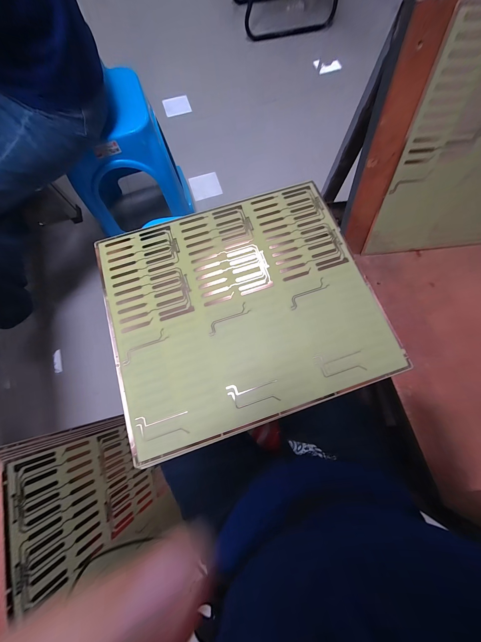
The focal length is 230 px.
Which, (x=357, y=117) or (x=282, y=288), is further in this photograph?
(x=357, y=117)

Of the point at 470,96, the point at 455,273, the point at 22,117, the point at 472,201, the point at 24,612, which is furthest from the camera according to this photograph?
the point at 455,273

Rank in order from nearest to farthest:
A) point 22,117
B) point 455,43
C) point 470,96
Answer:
1. point 455,43
2. point 470,96
3. point 22,117

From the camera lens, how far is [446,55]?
1.245 ft

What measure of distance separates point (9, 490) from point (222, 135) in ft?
7.481

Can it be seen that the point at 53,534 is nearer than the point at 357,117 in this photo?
Yes

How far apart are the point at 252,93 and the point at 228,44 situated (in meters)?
0.285

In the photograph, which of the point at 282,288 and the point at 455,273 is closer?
the point at 282,288

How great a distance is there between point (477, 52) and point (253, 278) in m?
0.514

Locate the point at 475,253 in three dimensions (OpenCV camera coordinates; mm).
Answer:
(707, -203, 691)

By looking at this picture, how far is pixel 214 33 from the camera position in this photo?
4.812 ft

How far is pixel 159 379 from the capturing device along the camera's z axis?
0.404m

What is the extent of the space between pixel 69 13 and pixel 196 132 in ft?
5.530

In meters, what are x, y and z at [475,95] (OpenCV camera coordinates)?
(0.425, -0.408, 0.416)

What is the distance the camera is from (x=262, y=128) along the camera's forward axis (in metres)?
1.708

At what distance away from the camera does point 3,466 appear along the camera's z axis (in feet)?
1.159

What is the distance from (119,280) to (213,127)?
6.466 ft

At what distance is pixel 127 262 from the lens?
0.466 metres

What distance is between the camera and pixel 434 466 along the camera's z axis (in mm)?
413

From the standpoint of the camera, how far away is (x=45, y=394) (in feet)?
2.778

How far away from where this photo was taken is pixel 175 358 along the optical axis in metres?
0.412

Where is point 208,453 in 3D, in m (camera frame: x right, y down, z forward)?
(-0.065, 0.267, 0.465)

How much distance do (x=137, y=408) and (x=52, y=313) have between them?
78.3 centimetres
